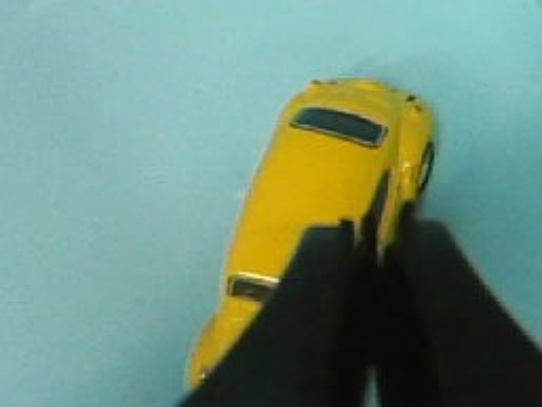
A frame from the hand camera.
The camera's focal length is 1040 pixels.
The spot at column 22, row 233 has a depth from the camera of 33.8 centimetres.
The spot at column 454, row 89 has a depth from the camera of 30.6 centimetres.
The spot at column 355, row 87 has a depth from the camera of 29.9 centimetres.
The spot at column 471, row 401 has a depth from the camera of 8.0 centimetres.
